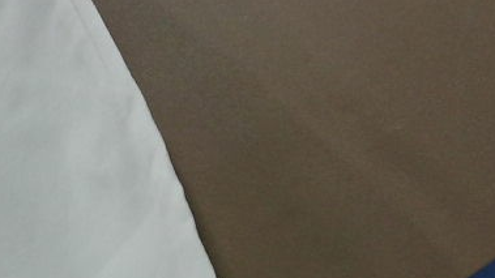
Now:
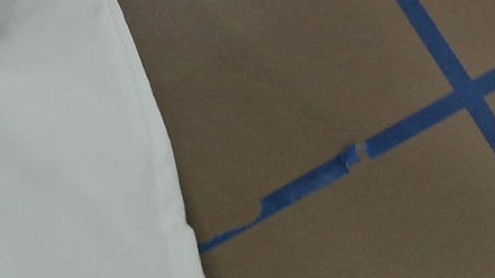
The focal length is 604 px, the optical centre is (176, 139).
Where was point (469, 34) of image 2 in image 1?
out of view
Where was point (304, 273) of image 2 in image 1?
out of view
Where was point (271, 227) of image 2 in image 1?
out of view
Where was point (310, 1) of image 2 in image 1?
out of view
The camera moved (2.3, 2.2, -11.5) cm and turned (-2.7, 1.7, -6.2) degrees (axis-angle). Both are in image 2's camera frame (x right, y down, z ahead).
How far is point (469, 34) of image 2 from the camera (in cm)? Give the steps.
Match in image 1: out of view, so can't triangulate
Depth ≈ 31.0 cm
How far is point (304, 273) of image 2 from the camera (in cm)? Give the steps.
Match in image 1: out of view, so can't triangulate
Depth ≈ 30.5 cm
